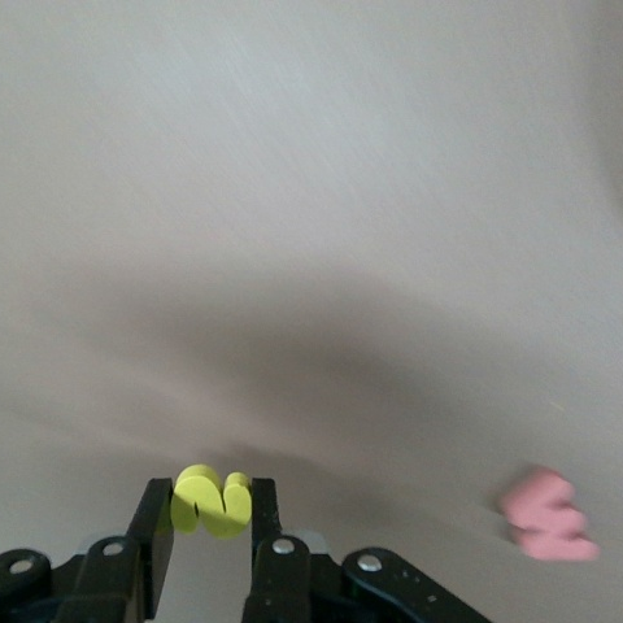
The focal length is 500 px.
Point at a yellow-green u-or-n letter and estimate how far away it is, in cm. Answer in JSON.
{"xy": [221, 506], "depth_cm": 14.7}
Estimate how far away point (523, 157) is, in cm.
17.4
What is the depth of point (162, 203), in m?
0.192
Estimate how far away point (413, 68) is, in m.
0.173
